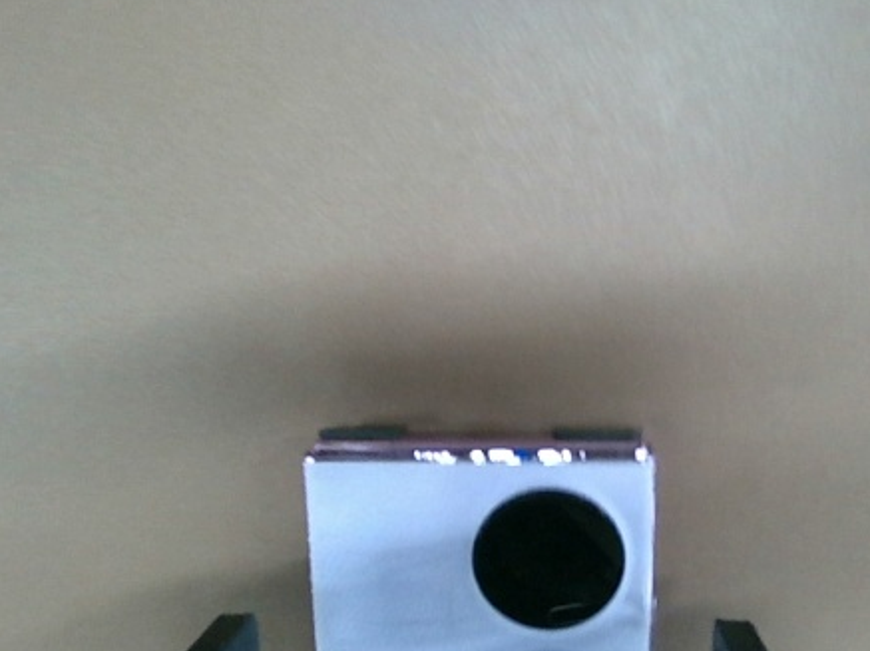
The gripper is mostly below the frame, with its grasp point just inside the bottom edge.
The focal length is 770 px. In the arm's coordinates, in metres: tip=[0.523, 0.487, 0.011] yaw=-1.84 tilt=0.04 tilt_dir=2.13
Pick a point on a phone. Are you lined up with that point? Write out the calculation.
Phone: at (399, 630)
Where the gripper would land: (491, 633)
Error right in the picture ≈ -0.015 m
Error up in the picture ≈ 0.012 m
Picture right, in the arm's axes = (cos(yaw), sin(yaw)) = (cos(-1.84), sin(-1.84)) = (-0.266, -0.964)
Picture up, in the arm's axes = (-sin(yaw), cos(yaw)) = (0.964, -0.266)
Move = error right · picture right + error up · picture up = -0.015 · (-0.266, -0.964) + 0.012 · (0.964, -0.266) = (0.016, 0.011) m
Target = tip + move = (0.523, 0.487) + (0.016, 0.011) = (0.539, 0.498) m
Length of the move = √(0.016² + 0.011²) = 0.019 m
Lined up (within 0.02 m)? 0.019 < 0.02, so yes
